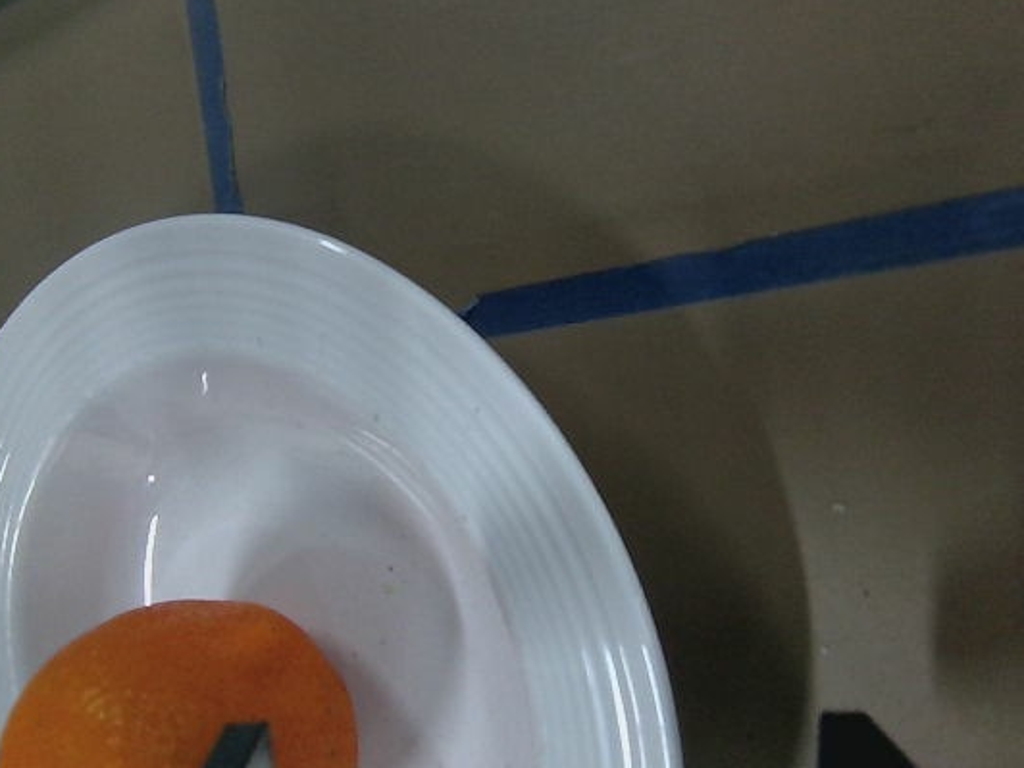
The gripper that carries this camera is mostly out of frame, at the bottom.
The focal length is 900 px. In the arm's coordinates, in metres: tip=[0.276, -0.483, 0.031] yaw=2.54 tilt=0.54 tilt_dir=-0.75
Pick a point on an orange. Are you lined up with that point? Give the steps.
Orange: pixel (108, 736)
Where the gripper would land: (557, 721)
Offset right in the image ≈ -0.078 m
Offset up in the image ≈ -0.004 m
Image right, in the arm's axes = (cos(yaw), sin(yaw)) = (cos(2.54), sin(2.54)) = (-0.824, 0.566)
Image up, in the arm's axes = (-sin(yaw), cos(yaw)) = (-0.566, -0.824)
Move = offset right · image right + offset up · image up = -0.078 · (-0.824, 0.566) + (-0.004) · (-0.566, -0.824) = (0.067, -0.041) m
Target = tip + move = (0.276, -0.483) + (0.067, -0.041) = (0.343, -0.524) m
Distance to move = √(0.067² + (-0.041)²) = 0.079 m
Lined up (within 0.02 m)? 0.079 ≥ 0.02, so no
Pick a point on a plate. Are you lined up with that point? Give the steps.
Plate: pixel (224, 409)
Where the gripper would land: (557, 721)
Offset right in the image ≈ -0.089 m
Offset up in the image ≈ 0.059 m
Image right, in the arm's axes = (cos(yaw), sin(yaw)) = (cos(2.54), sin(2.54)) = (-0.824, 0.566)
Image up, in the arm's axes = (-sin(yaw), cos(yaw)) = (-0.566, -0.824)
Move = offset right · image right + offset up · image up = -0.089 · (-0.824, 0.566) + 0.059 · (-0.566, -0.824) = (0.040, -0.099) m
Target = tip + move = (0.276, -0.483) + (0.040, -0.099) = (0.316, -0.582) m
Distance to move = √(0.040² + (-0.099)²) = 0.107 m
Lined up (within 0.02 m)? 0.107 ≥ 0.02, so no
